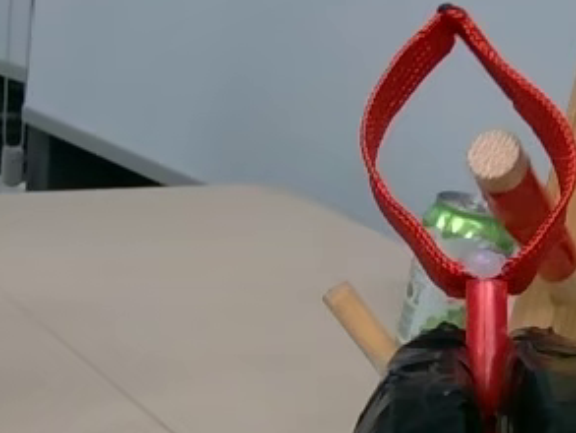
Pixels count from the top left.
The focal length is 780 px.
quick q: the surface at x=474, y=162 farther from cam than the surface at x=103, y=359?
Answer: Nope.
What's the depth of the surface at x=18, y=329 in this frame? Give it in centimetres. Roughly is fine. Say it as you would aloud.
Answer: Fifty centimetres.
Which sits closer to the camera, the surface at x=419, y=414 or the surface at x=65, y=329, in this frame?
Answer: The surface at x=419, y=414.
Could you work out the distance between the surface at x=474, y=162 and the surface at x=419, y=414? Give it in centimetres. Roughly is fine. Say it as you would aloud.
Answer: Five centimetres.
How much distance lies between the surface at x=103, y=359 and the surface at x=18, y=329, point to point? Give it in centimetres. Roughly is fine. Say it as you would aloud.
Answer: Six centimetres.
